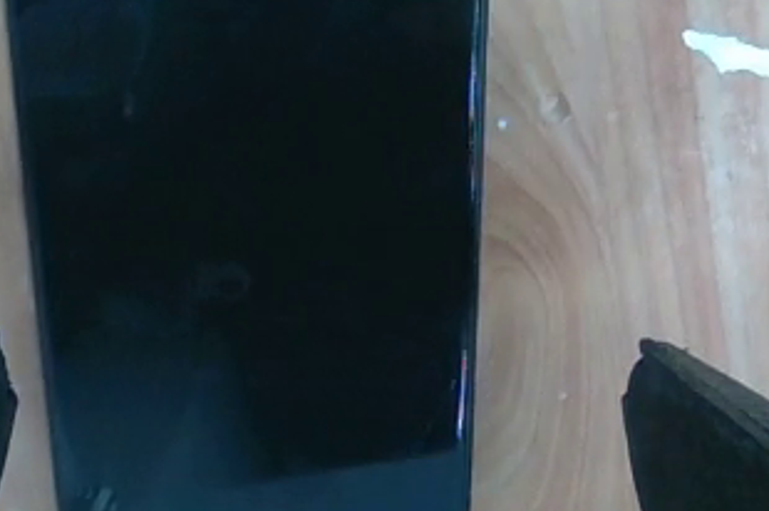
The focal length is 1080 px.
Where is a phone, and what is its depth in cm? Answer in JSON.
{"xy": [244, 8], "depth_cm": 15.8}
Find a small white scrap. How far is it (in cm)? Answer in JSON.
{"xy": [735, 58], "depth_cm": 16.3}
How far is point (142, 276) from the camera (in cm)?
17.4
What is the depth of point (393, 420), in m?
0.176
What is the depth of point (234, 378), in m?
0.177
